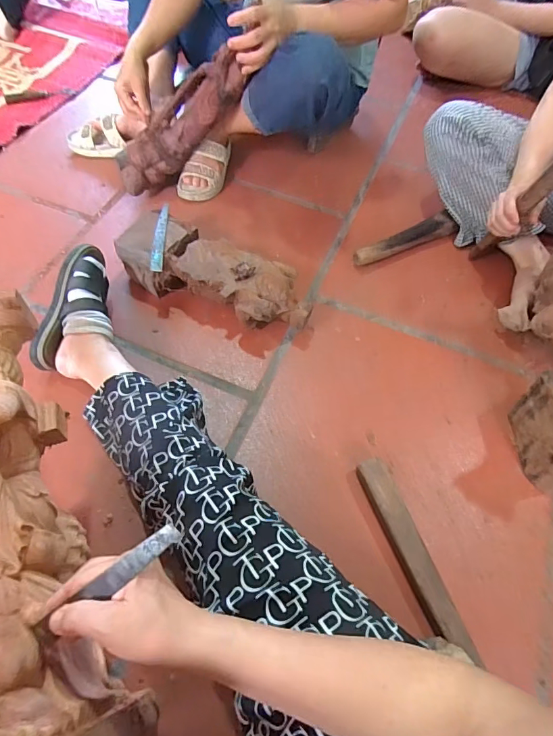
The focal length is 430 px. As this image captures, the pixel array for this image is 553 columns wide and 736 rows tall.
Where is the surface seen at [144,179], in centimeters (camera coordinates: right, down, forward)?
(-29.3, -41.9, 95.6)

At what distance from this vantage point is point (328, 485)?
2.252 ft

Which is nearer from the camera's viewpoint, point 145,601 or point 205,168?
point 145,601

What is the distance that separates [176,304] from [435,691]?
73.3 cm

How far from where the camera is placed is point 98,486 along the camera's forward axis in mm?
673

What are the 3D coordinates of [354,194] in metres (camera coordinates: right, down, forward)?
(0.187, -0.416, 1.029)

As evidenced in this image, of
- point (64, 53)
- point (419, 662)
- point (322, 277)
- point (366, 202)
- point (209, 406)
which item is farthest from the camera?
point (64, 53)

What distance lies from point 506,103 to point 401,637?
4.801 feet

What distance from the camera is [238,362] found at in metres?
0.802

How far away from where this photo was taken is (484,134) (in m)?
0.840

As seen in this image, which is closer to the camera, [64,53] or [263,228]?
[263,228]

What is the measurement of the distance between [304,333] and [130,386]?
0.339m

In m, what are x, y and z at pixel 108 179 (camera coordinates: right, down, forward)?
(-0.401, -0.449, 1.028)

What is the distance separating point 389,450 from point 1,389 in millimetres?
555

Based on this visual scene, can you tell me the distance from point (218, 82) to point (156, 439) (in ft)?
2.247

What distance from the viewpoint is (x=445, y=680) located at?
285 millimetres

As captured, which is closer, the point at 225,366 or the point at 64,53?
the point at 225,366

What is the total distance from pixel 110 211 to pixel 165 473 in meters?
0.686

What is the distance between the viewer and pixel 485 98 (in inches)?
50.80

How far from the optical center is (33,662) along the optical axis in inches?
12.69

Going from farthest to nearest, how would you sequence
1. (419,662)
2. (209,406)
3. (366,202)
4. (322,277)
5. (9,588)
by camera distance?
(366,202) > (322,277) > (209,406) > (9,588) > (419,662)

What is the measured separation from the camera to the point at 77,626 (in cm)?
30.5

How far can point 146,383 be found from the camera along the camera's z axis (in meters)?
0.682
